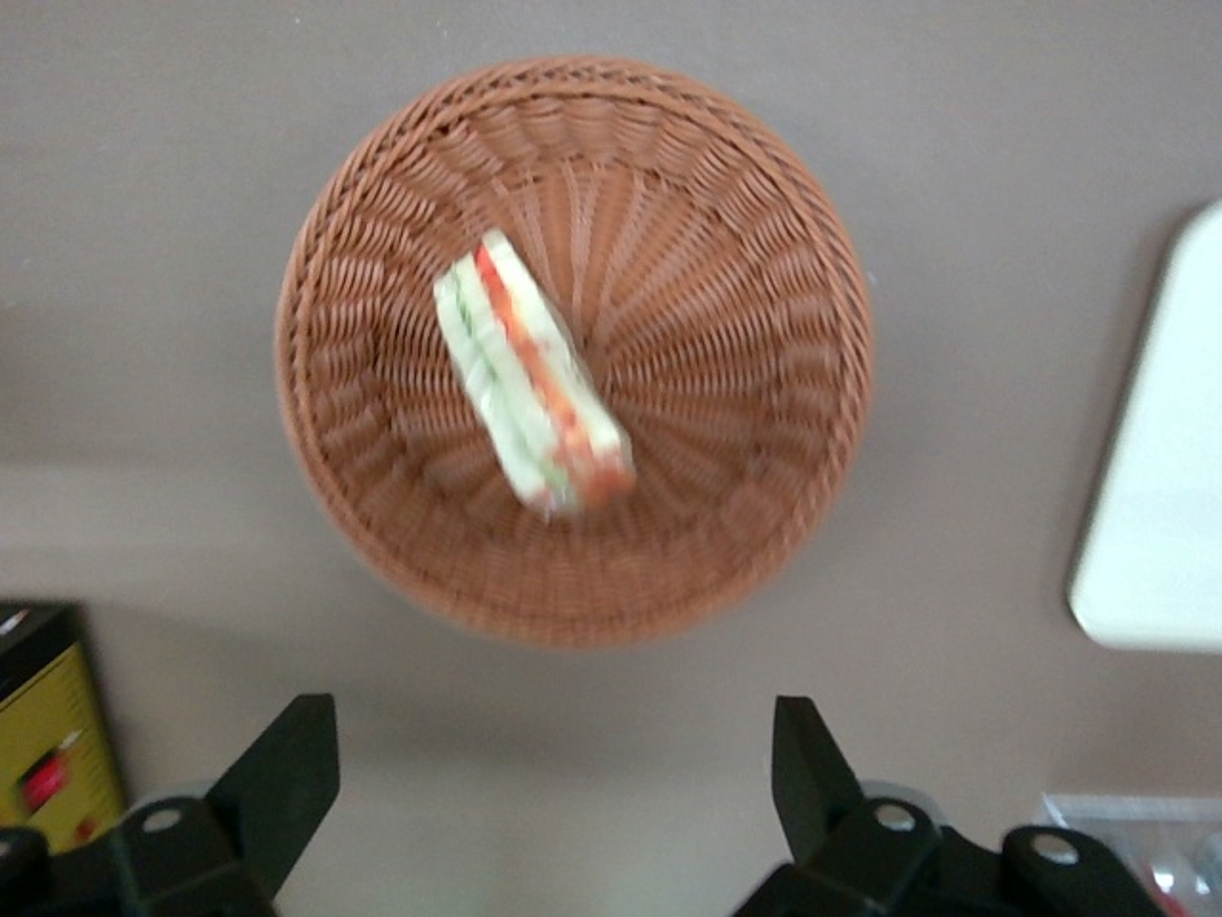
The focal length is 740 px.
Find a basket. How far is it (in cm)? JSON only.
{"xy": [764, 480], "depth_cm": 41.6}
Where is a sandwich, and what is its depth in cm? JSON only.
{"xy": [531, 373], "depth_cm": 32.3}
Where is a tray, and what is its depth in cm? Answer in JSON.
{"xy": [1165, 480], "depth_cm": 44.1}
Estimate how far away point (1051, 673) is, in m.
0.489
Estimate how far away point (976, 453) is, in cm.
43.8
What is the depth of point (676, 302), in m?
0.399
